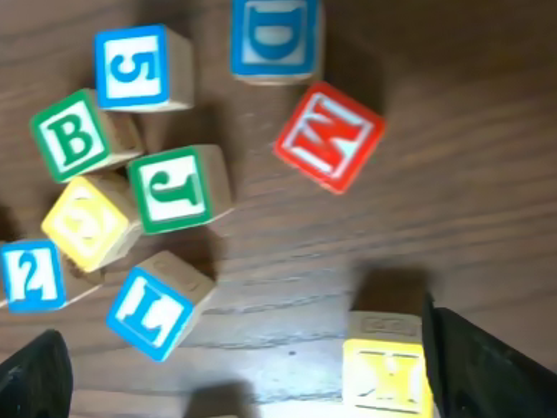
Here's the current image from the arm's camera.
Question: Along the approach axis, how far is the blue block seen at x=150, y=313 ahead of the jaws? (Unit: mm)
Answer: Approximately 78 mm.

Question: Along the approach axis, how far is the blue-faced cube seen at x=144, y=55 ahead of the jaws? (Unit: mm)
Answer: Approximately 112 mm.

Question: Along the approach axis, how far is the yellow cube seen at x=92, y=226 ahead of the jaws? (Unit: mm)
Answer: Approximately 95 mm.

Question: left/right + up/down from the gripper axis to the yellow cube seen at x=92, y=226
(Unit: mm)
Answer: Left: 58 mm / down: 21 mm.

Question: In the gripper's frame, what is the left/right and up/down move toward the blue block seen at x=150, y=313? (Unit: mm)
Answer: Left: 34 mm / down: 52 mm.

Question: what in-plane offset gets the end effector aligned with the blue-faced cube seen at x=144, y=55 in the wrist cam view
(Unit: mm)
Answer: Left: 35 mm / up: 44 mm.

